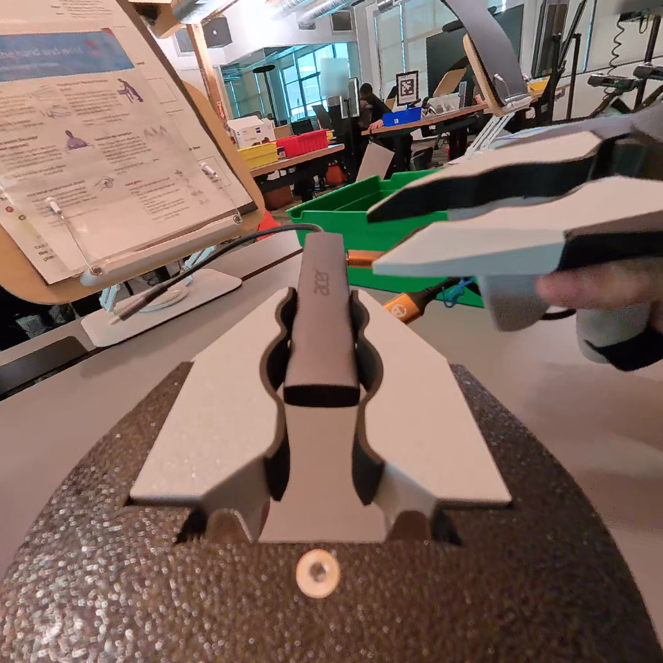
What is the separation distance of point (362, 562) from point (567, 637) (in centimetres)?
2.6

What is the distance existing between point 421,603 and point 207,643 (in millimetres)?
28

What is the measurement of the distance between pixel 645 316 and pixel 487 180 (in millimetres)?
93

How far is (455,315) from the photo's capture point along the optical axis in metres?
0.366

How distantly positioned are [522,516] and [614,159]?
0.529ft

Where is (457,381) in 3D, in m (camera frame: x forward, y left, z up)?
(0.091, -0.032, -0.013)

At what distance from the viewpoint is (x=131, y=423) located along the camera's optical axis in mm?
76

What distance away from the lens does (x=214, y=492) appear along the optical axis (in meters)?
0.064

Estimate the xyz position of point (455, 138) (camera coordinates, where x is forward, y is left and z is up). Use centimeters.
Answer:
(386.1, -132.7, 208.5)

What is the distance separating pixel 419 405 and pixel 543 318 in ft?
0.991

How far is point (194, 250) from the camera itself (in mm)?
460

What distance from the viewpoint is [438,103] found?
3453mm

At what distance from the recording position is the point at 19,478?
27.5cm

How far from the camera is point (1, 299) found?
1408 mm

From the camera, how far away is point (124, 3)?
484 millimetres

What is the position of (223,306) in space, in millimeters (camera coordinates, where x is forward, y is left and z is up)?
(501, 156, 36)

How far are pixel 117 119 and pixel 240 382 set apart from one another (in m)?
0.508

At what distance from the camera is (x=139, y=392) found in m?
0.351
